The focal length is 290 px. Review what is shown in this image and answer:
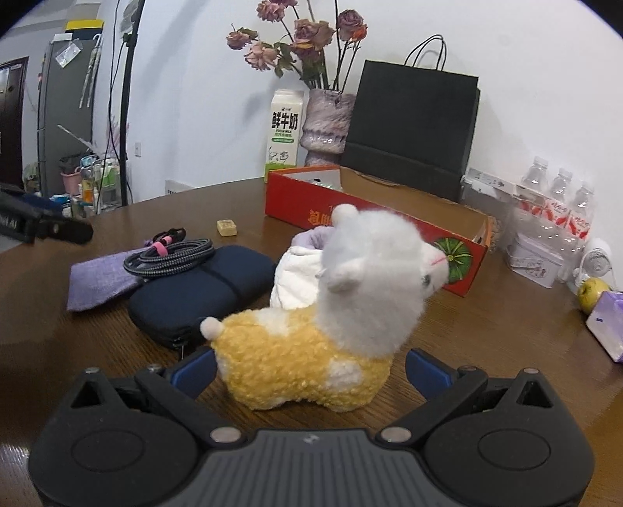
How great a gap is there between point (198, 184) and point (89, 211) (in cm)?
98.7

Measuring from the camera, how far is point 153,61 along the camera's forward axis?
99.3 centimetres

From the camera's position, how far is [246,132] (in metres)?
0.845

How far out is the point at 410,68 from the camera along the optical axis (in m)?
0.431

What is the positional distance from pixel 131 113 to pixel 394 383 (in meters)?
1.866

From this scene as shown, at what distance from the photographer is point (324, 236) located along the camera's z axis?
0.882ft

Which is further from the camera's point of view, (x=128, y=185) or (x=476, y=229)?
(x=128, y=185)

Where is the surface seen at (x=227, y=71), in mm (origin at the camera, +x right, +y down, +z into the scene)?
(-302, -739, 792)

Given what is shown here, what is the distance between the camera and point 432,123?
0.449 m

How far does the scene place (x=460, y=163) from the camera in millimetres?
444

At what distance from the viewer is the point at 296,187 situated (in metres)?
0.392

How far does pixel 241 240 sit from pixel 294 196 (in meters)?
0.103

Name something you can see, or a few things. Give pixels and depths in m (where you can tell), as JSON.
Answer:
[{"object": "white cloth", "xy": [295, 281], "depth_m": 0.207}, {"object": "toy llama", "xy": [311, 343], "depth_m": 0.128}, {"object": "dark blue case", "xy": [194, 293], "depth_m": 0.204}, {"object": "milk carton", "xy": [284, 132], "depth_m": 0.589}, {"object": "black paper bag", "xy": [412, 121], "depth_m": 0.471}, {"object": "red box", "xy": [373, 201]}]

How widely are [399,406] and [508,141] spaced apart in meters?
0.591

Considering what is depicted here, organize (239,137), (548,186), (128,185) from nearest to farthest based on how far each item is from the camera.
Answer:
(548,186), (239,137), (128,185)

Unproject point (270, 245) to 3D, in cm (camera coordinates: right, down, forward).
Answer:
(-5.3, -4.4, 35.8)

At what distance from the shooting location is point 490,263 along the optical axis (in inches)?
17.41

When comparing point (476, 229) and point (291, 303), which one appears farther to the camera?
point (476, 229)
